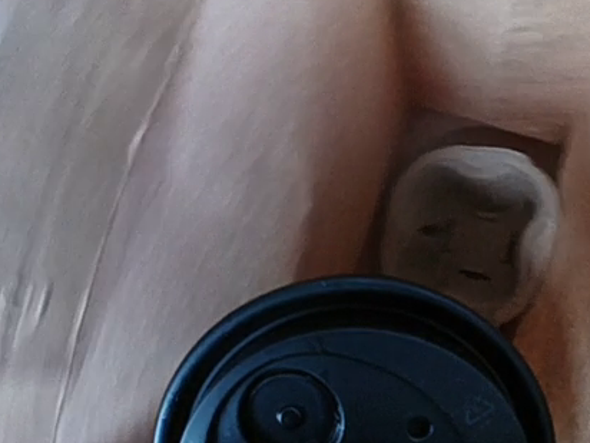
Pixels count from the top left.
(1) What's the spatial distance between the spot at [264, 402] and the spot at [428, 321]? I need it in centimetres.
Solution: Approximately 3 centimeters.
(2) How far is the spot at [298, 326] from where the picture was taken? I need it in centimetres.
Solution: Approximately 9 centimeters.
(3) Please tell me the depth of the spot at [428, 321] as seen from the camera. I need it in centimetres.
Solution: Approximately 9 centimeters.
